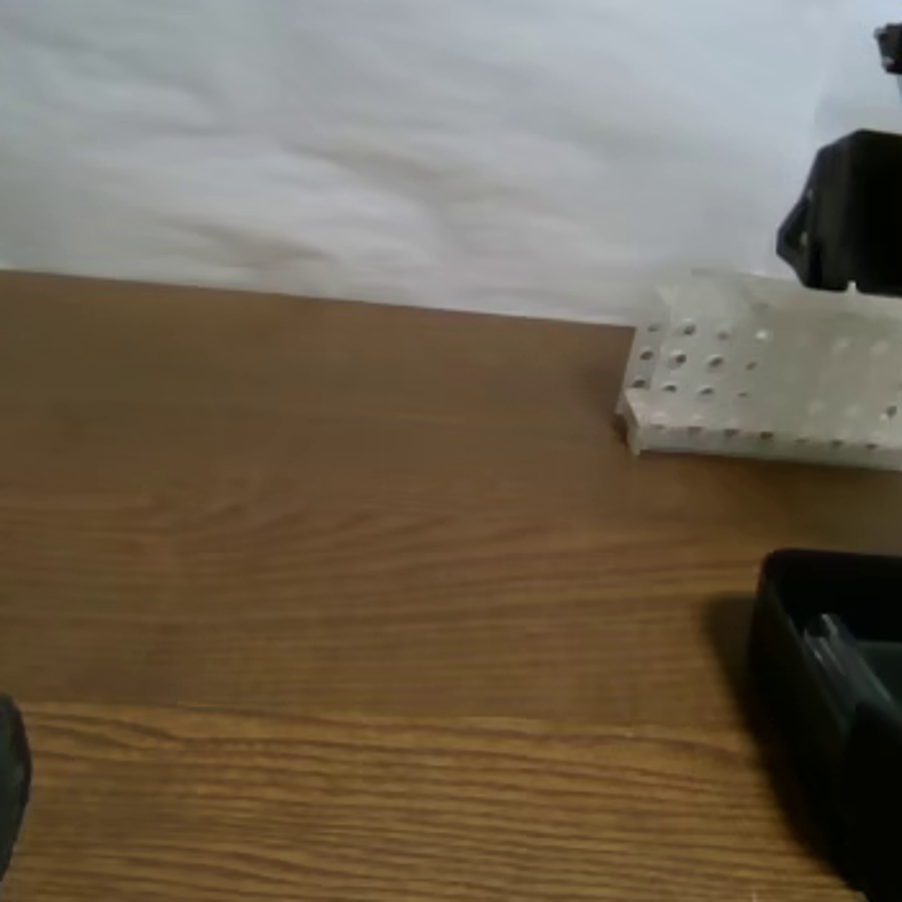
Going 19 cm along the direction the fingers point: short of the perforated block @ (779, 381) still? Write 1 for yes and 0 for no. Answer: 1
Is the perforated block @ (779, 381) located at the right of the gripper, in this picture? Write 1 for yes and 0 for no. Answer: 1
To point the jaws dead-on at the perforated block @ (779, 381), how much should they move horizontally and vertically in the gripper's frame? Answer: 18.6 cm to the right / 10.2 cm down
